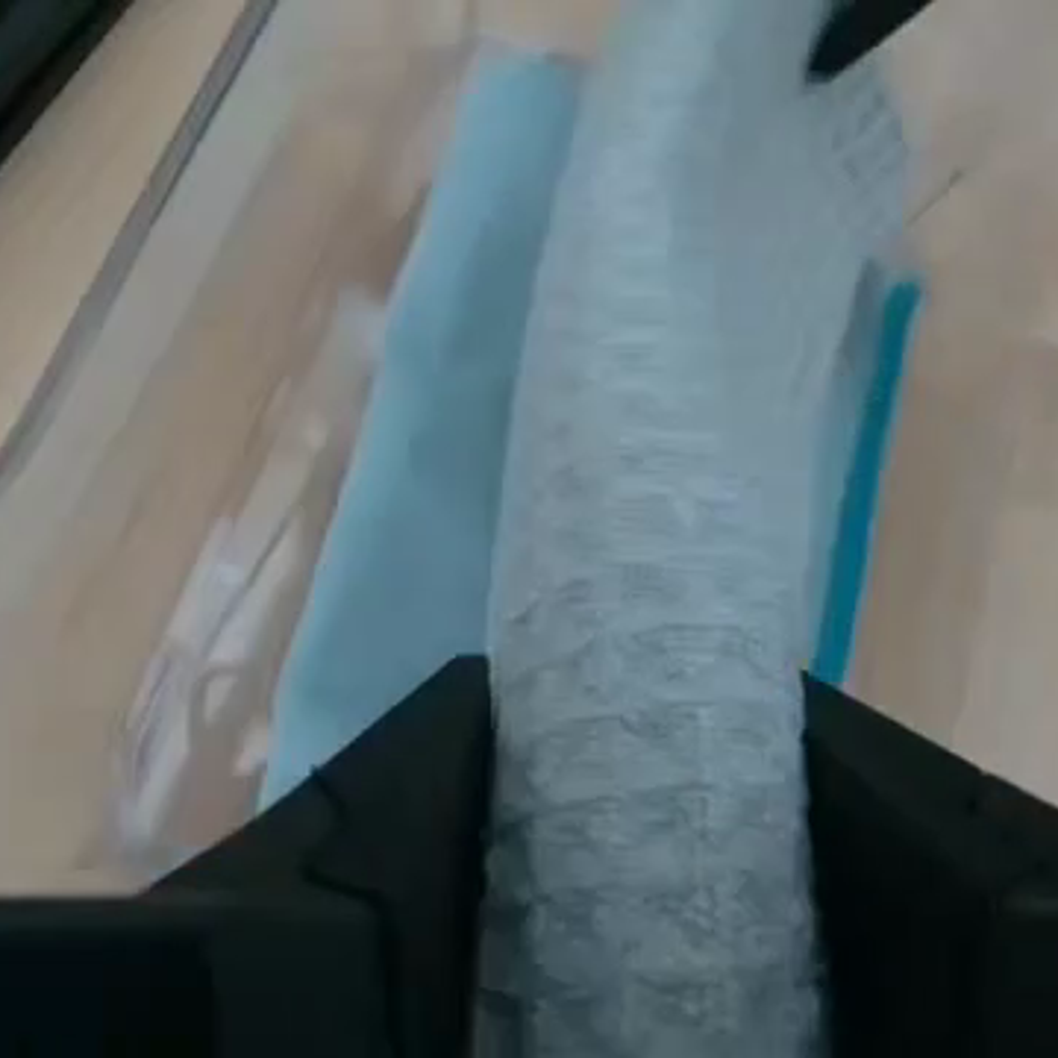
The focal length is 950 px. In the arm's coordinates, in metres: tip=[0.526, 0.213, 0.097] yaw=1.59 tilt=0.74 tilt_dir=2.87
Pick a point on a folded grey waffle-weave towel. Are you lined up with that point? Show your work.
Folded grey waffle-weave towel: at (650, 559)
Spot straight below the gripper: (621, 703)
Error right in the image ≈ -0.004 m
Error up in the image ≈ 0.009 m
Image right, in the arm's axes = (cos(yaw), sin(yaw)) = (cos(1.59), sin(1.59)) = (-0.019, 1.000)
Image up, in the arm's axes = (-sin(yaw), cos(yaw)) = (-1.000, -0.019)
Move = error right × image right + error up × image up = -0.004 × (-0.019, 1.000) + 0.009 × (-1.000, -0.019) = (-0.009, -0.004) m
Target = tip + move = (0.526, 0.213) + (-0.009, -0.004) = (0.517, 0.209) m
Distance to move = √((-0.009)² + (-0.004)²) = 0.010 m
Lined up (within 0.02 m)? 0.010 < 0.02, so yes
